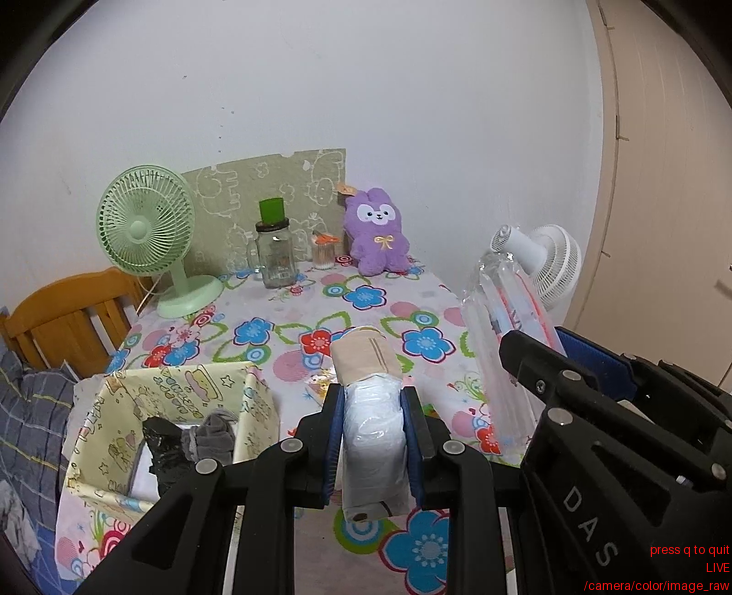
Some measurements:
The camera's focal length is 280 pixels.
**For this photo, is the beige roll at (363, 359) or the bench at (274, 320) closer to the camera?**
The beige roll.

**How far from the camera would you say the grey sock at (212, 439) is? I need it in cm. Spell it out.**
Twenty-three centimetres.

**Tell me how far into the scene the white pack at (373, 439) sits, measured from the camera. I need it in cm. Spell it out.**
Ten centimetres.

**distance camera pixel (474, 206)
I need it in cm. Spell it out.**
Seventy-six centimetres.

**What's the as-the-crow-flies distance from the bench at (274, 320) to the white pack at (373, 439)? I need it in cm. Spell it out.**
Forty-two centimetres.

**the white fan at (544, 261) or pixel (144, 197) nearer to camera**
Pixel (144, 197).

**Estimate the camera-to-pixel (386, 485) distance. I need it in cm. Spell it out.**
Ten centimetres.

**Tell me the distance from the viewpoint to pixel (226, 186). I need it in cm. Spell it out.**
Fifty-five centimetres.

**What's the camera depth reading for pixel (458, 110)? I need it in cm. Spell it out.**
Fifty-eight centimetres.

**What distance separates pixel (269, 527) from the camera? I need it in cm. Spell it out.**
Five centimetres.

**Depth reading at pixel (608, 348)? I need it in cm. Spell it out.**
Eighty-nine centimetres.

